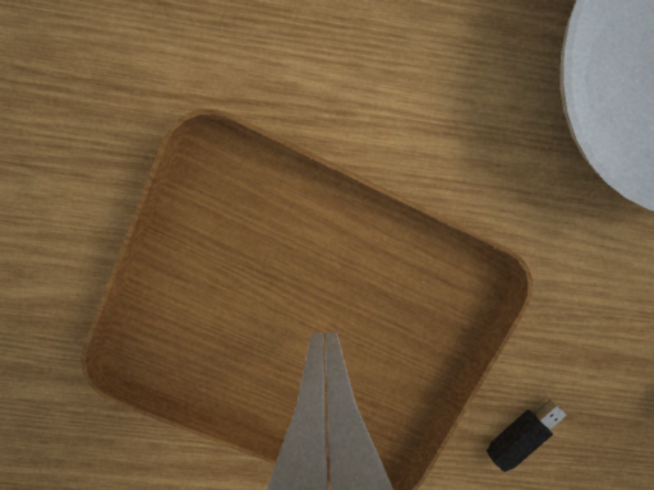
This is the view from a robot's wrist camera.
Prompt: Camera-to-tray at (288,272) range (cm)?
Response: 18.6 cm.

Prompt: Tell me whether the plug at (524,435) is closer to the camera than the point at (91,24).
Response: No.

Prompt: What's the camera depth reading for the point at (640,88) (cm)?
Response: 17.4 cm.

